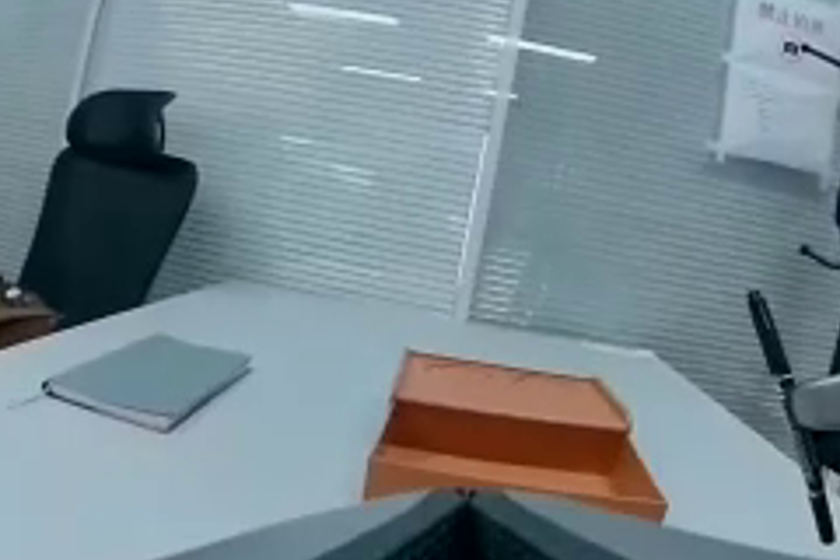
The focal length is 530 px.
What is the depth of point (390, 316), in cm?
112.1
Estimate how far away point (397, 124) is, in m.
1.213
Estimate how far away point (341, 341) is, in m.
0.882
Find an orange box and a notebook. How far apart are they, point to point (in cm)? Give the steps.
Orange box: pixel (463, 425), depth ≈ 50.5 cm
Notebook: pixel (155, 379), depth ≈ 52.2 cm
Gap across the image ≈ 34.0 cm
Depth gap = 52.2 - 50.5 = 1.7 cm
Distance = √(gap across the image² + depth gap²) = √(34.0² + 1.7²) = 34.0 cm
